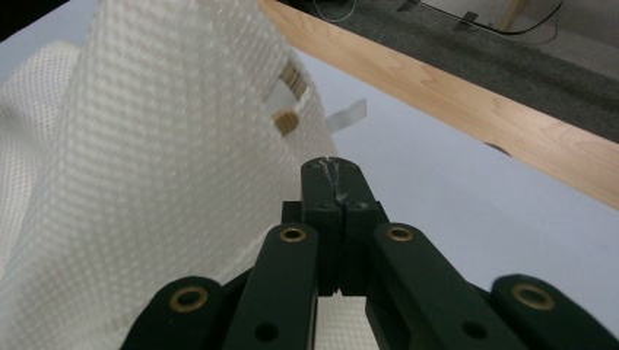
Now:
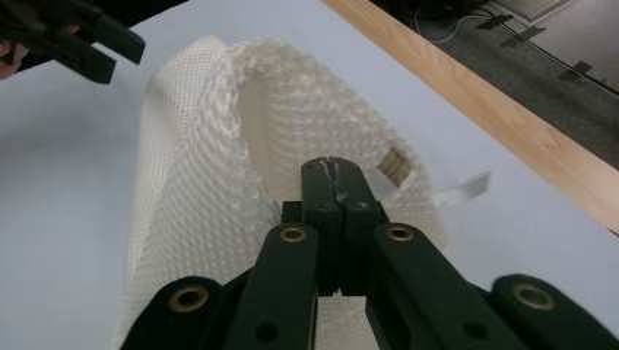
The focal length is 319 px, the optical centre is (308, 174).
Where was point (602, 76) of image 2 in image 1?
[488, 21]
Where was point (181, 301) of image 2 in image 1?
on the gripper
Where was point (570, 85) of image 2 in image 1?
[464, 34]
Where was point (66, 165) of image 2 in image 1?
out of view
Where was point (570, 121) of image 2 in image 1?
[472, 66]
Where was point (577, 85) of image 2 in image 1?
[470, 33]
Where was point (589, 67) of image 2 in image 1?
[476, 15]
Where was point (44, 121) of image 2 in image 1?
out of view
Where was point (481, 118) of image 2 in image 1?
[360, 70]
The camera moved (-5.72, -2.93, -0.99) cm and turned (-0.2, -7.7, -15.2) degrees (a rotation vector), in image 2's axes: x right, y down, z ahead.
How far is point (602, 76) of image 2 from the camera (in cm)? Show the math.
Match in image 1: (488, 21)
Lens distortion: small
Corrected for the turn = (488, 21) rotated by (0.2, 7.7, 15.2) degrees = (589, 68)
Parallax in x = 589 - 602 = -13 px
Pixels from centre = 589 - 308 = 281 px
Depth = (focal length * move right - pixels from centre * move ahead) / parallax = (319 * (-5.72) - 281 * (-0.99)) / (-13) = (-1824.68 - (-278.19)) / (-13) = -1546.49 / (-13) = 119.0 cm
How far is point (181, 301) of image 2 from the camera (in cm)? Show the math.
Match in image 1: it moves with the camera, so can't triangulate
Depth by eye ≈ 5.7 cm
